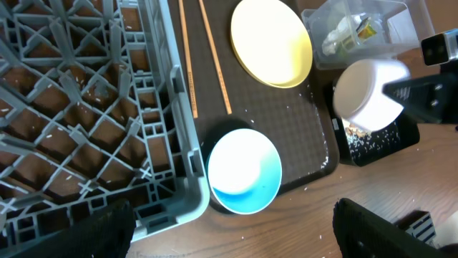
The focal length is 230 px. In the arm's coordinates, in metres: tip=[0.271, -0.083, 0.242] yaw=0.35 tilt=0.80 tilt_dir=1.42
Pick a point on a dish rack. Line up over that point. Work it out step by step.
Dish rack: at (99, 142)
Spot straight below the gripper: (148, 191)
Error right in the image ≈ -0.064 m
Error up in the image ≈ 0.058 m
Image right, in the arm's axes = (cos(yaw), sin(yaw)) = (cos(0.35), sin(0.35)) = (0.939, 0.343)
Image up, in the arm's axes = (-sin(yaw), cos(yaw)) = (-0.343, 0.939)
Move = error right × image right + error up × image up = -0.064 × (0.939, 0.343) + 0.058 × (-0.343, 0.939) = (-0.080, 0.033) m
New position = tip + move = (0.271, -0.083) + (-0.080, 0.033) = (0.191, -0.050) m
Distance to move = √((-0.080)² + 0.033²) = 0.087 m
Lined up already (within 0.02 m)? 0.087 ≥ 0.02, so no
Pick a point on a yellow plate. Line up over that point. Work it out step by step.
Yellow plate: at (269, 35)
Spot straight below the gripper: (148, 191)
Error right in the image ≈ 0.198 m
Error up in the image ≈ 0.293 m
Image right, in the arm's axes = (cos(yaw), sin(yaw)) = (cos(0.35), sin(0.35)) = (0.939, 0.343)
Image up, in the arm's axes = (-sin(yaw), cos(yaw)) = (-0.343, 0.939)
Move = error right × image right + error up × image up = 0.198 × (0.939, 0.343) + 0.293 × (-0.343, 0.939) = (0.085, 0.343) m
New position = tip + move = (0.271, -0.083) + (0.085, 0.343) = (0.356, 0.260) m
Distance to move = √(0.085² + 0.343²) = 0.353 m
Lined up already (within 0.02 m)? 0.353 ≥ 0.02, so no
